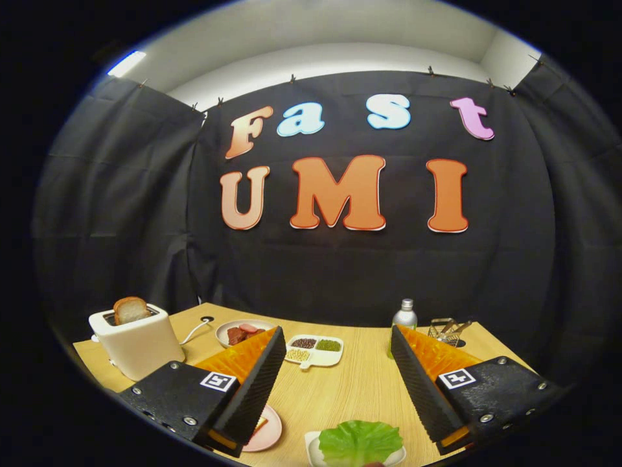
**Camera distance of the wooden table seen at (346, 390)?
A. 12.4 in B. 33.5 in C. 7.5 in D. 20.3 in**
A

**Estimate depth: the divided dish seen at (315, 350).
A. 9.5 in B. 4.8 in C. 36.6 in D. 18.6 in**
D

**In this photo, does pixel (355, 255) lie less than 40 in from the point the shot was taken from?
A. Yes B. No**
A

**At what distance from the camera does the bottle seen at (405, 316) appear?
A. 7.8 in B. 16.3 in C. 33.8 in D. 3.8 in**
B

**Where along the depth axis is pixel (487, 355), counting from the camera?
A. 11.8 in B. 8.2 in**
A

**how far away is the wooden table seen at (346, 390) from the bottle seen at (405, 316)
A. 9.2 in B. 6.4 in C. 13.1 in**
A

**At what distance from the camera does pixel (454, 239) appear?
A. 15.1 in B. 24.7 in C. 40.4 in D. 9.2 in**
B

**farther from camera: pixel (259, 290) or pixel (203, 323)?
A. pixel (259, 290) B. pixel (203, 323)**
A

